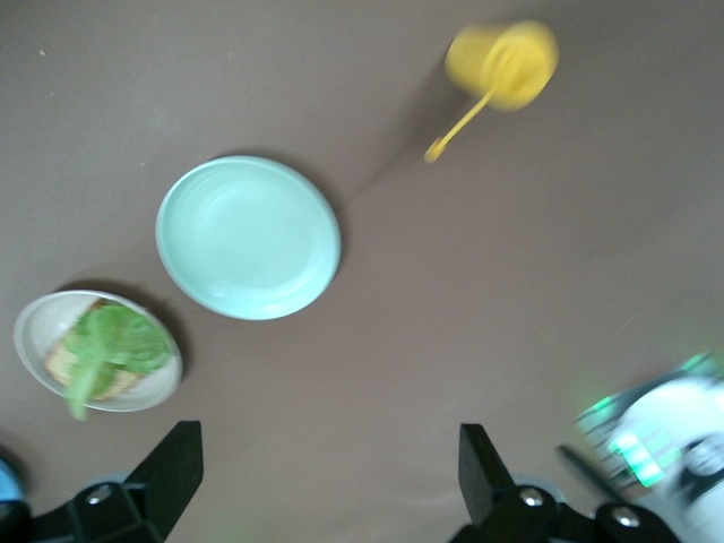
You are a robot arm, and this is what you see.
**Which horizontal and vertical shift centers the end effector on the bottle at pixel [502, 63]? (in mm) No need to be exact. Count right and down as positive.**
+105, -185

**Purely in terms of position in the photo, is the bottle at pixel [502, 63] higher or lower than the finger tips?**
Higher.

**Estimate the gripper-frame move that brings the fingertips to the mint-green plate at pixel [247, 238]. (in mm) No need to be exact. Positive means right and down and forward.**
-123, -60, +355

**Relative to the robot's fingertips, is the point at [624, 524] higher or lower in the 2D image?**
Lower.

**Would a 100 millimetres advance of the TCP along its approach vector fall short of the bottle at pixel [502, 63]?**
Yes.

